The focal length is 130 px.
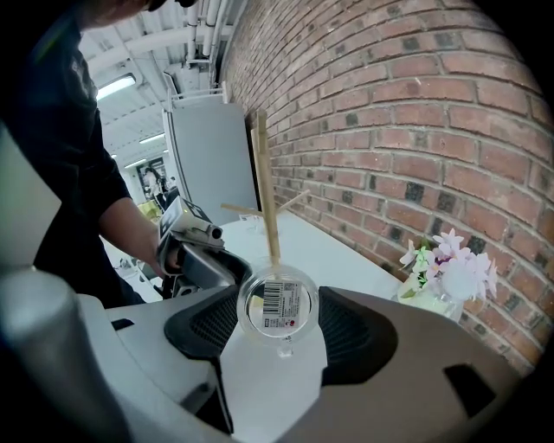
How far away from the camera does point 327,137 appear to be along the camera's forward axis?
380mm

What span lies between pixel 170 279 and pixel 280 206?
776mm

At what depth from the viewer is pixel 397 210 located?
10.35 inches

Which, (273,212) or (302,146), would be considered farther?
(302,146)

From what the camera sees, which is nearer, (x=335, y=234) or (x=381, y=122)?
(x=381, y=122)

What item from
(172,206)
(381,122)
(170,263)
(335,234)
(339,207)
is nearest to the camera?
(170,263)

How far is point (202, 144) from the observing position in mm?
732

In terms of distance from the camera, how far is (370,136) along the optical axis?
25.9 centimetres

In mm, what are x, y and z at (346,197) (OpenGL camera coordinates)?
(226, 88, -401)

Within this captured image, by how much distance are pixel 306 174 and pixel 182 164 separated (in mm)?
802

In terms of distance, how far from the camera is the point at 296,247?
47.9 centimetres

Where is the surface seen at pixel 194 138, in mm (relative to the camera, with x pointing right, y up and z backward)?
(-557, 572, -687)

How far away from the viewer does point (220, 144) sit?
79.0 centimetres

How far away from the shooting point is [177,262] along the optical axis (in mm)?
156

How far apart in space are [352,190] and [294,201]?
0.275 meters

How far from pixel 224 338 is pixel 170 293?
0.509 feet

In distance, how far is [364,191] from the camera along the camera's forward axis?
0.335m
